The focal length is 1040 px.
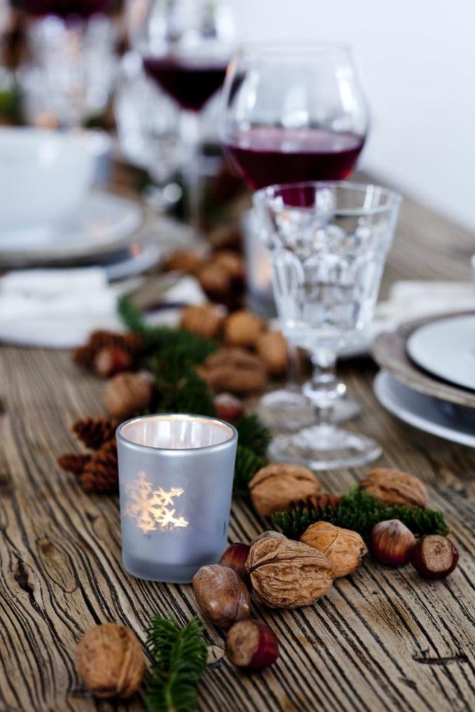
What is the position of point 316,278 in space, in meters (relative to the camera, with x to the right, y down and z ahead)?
(0.06, -0.06, 0.85)

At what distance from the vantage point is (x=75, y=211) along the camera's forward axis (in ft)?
4.77

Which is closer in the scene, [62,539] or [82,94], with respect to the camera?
[62,539]

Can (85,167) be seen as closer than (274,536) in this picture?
No

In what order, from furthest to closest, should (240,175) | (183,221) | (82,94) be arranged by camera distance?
(82,94) > (183,221) > (240,175)

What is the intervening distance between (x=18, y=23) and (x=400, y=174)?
2317mm

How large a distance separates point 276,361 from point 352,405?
119 millimetres

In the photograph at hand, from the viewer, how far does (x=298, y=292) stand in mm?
852

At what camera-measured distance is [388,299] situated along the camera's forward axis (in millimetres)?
1261

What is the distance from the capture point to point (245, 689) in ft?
1.77

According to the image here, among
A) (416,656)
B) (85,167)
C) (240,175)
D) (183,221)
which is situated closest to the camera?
(416,656)

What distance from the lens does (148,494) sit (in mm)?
620

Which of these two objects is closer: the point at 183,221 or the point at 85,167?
the point at 85,167

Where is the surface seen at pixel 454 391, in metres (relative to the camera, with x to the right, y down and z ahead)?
(0.16, 0.03, 0.79)

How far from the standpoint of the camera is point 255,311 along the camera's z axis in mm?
1261

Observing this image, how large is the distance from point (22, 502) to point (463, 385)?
34 centimetres

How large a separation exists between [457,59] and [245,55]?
0.98m

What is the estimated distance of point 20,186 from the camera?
1.29 metres

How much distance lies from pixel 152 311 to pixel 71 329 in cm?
12

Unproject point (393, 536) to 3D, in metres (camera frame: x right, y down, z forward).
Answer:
(0.10, 0.12, 0.66)

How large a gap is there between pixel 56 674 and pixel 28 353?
621mm

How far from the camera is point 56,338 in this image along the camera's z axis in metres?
1.14

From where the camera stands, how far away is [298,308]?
852 millimetres
